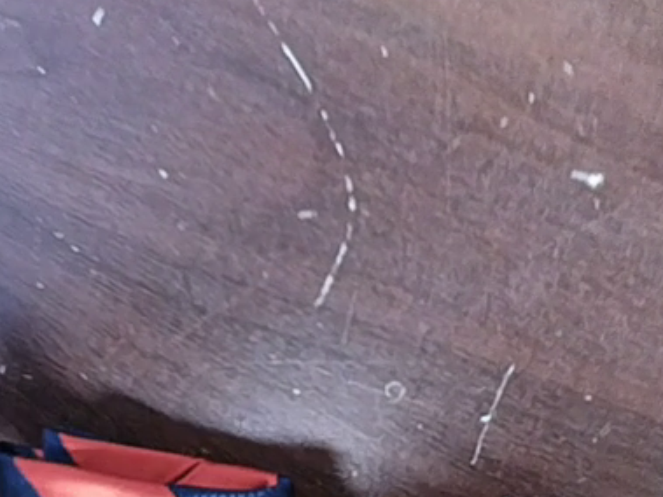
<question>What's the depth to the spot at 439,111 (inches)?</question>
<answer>around 4.2 inches</answer>
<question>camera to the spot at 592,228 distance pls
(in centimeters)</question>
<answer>around 9.7 centimeters</answer>
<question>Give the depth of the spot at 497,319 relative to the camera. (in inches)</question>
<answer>around 3.9 inches</answer>
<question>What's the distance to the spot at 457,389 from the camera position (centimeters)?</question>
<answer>around 9.9 centimeters</answer>
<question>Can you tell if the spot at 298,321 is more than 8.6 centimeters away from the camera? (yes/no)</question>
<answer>yes</answer>
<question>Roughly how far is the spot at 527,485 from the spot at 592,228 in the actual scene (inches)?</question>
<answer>around 1.8 inches</answer>
